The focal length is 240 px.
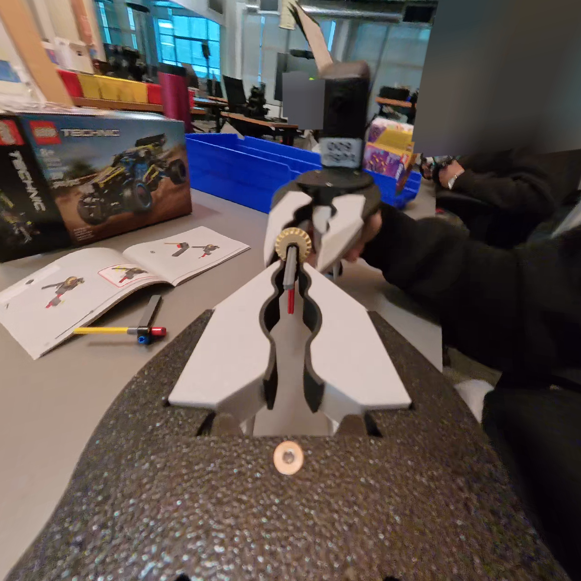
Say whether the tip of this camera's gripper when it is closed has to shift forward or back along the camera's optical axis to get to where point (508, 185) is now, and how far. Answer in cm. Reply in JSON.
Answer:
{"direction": "forward", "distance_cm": 62.1}

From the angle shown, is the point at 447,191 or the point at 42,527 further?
the point at 447,191

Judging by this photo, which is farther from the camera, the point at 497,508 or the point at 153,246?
the point at 153,246

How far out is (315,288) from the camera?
110mm

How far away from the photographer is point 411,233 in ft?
0.933

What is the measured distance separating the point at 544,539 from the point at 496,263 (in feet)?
0.753

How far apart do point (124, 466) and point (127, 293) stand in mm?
224

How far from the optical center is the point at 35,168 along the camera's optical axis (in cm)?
25.5

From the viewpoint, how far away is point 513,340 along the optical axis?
0.271 m

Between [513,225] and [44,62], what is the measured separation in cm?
127.2

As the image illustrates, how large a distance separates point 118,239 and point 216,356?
0.363 meters

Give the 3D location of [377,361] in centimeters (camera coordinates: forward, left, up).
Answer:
(7.6, -2.7, -2.2)

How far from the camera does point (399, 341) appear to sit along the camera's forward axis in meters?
0.083

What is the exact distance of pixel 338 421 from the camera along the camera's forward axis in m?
0.073

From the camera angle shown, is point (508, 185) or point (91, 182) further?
point (508, 185)

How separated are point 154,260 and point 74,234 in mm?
104

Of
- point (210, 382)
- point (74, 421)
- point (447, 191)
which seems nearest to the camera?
point (210, 382)

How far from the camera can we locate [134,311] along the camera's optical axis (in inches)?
9.71

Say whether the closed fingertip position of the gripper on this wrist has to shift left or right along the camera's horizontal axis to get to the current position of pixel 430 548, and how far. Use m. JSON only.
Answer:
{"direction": "right", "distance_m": 0.022}

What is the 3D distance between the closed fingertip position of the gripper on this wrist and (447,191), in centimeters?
100.5

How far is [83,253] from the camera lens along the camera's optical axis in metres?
0.275

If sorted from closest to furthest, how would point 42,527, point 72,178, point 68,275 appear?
point 42,527 → point 68,275 → point 72,178

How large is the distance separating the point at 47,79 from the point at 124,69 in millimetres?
2199

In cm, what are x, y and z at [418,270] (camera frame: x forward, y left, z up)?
(28.5, -15.0, 2.3)

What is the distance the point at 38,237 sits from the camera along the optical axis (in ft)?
0.923

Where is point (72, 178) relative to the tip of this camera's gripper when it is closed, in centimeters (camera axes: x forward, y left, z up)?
(12.9, 25.3, 11.6)

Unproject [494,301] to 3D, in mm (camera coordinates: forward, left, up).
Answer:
(268, -224, -12)
